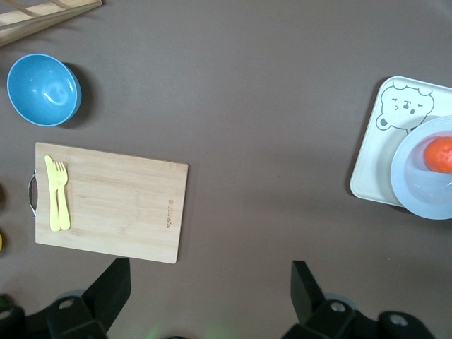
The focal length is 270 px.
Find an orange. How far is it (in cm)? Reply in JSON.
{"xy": [438, 151], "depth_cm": 53.9}
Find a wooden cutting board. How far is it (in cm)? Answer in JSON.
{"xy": [124, 199], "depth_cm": 60.8}
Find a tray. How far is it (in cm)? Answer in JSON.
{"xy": [407, 102], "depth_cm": 57.3}
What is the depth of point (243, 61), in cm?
56.0
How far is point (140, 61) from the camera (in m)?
0.561
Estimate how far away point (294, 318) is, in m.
0.681
